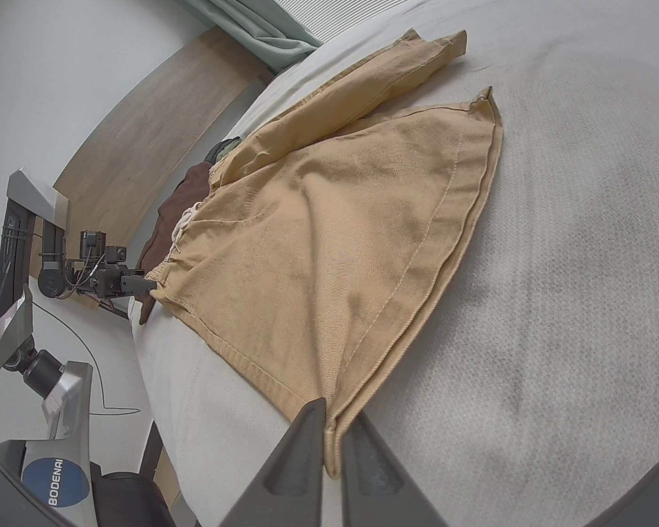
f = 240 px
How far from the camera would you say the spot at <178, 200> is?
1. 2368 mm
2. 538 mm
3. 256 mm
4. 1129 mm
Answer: 2
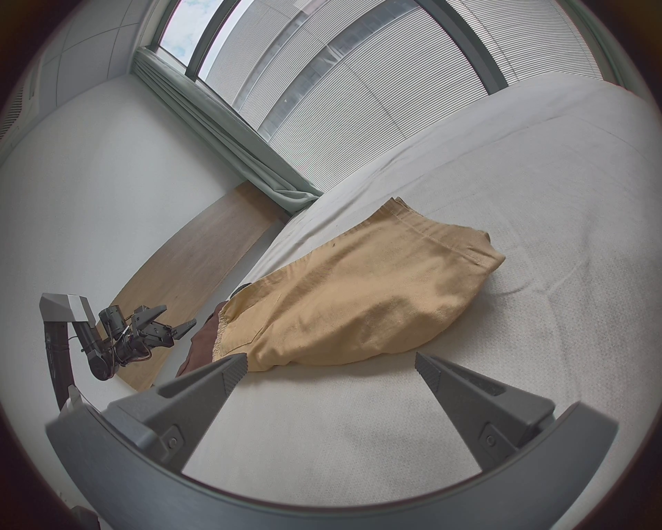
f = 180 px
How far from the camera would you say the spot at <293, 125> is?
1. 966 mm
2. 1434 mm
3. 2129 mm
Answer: 1
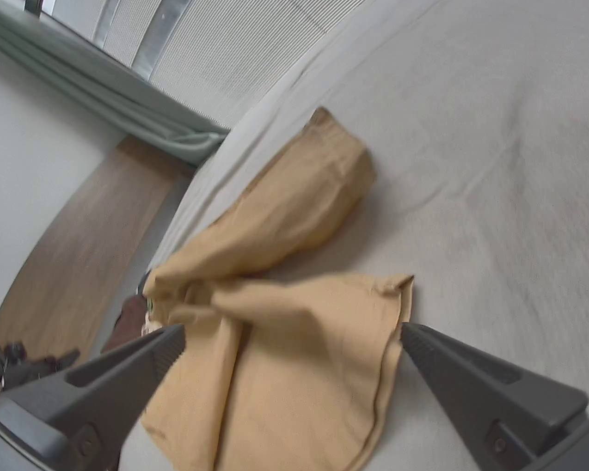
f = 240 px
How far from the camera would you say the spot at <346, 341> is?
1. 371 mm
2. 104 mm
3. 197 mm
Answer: 2
